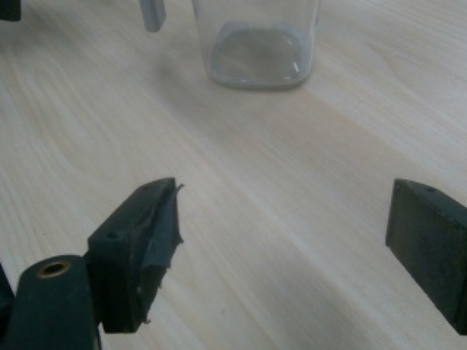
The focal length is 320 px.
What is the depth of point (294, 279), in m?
0.139
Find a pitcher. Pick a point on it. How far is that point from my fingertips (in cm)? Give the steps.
Where the fingertips would meet: pixel (278, 193), depth ≈ 11.2 cm
Pitcher: pixel (254, 32), depth ≈ 18.4 cm
Forward = object depth - fingertip depth = 18.4 - 11.2 = 7.2 cm
Right of the fingertips ≈ -0.8 cm
Down from the fingertips ≈ -8.9 cm
Total distance = √(forward² + right² + down²) = √(7.2² + (-0.8)² + (-8.9)²) = 11.5 cm
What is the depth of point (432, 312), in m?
0.129
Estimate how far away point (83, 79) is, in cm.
22.3
